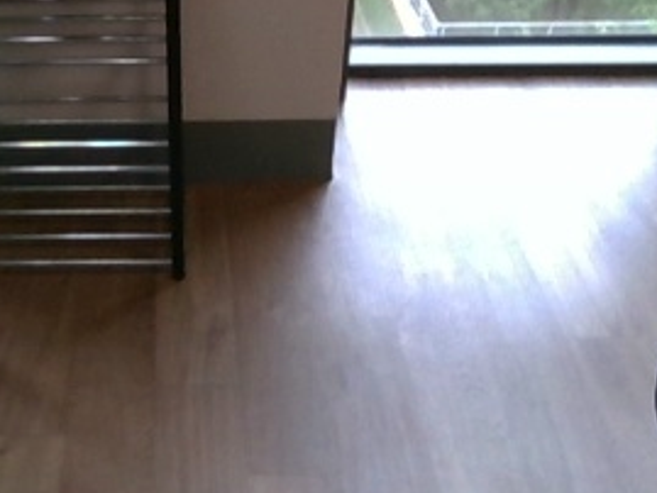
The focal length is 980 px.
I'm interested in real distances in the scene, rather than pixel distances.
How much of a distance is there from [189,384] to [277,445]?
12.9cm

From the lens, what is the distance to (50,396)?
1.10 metres

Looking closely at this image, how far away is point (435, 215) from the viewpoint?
146.0 cm

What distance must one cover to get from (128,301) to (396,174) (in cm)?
50.1

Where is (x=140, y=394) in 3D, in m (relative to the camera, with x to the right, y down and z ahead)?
(-0.216, 0.169, 1.119)

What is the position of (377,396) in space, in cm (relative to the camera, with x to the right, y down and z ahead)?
(5.2, 17.0, 116.5)

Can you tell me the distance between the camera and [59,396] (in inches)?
43.31

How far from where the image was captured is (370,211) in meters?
1.46

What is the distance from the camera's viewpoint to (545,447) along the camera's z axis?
1.14 m

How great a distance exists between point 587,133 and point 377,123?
1.128 feet

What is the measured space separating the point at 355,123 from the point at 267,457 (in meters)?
0.73

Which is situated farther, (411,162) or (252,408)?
(411,162)

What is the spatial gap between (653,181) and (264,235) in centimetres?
62.5

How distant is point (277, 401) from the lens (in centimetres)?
113.7

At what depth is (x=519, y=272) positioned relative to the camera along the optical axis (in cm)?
137.6

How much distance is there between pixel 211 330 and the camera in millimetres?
1214

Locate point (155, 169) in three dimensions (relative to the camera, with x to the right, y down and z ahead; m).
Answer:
(-0.245, -0.108, 1.355)

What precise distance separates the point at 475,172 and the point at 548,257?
0.707 ft

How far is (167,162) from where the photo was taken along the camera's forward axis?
139.6 centimetres

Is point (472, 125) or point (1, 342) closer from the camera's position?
point (1, 342)
